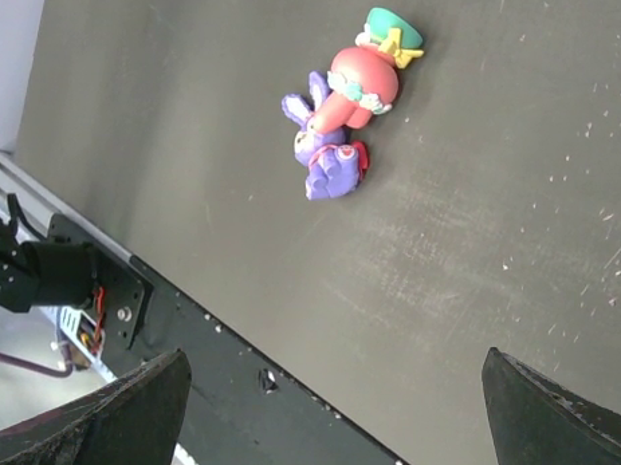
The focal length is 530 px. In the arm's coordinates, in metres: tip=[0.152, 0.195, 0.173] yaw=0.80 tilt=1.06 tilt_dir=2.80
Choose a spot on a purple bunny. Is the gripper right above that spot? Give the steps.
Purple bunny: at (335, 162)
Where the gripper would land: (521, 341)
Gap right in the picture ≈ -0.099 m
Gap up in the picture ≈ 0.106 m
Picture right, in the arm's axes = (cos(yaw), sin(yaw)) = (cos(0.80), sin(0.80)) = (0.697, 0.717)
Picture up, in the arm's axes = (-sin(yaw), cos(yaw)) = (-0.717, 0.697)
Move = gap right × picture right + gap up × picture up = -0.099 × (0.697, 0.717) + 0.106 × (-0.717, 0.697) = (-0.145, 0.003) m
Target = tip + move = (0.152, 0.195) + (-0.145, 0.003) = (0.007, 0.198) m
Distance to move = √((-0.145)² + 0.003²) = 0.145 m
Lined up (within 0.02 m)? 0.145 ≥ 0.02, so no
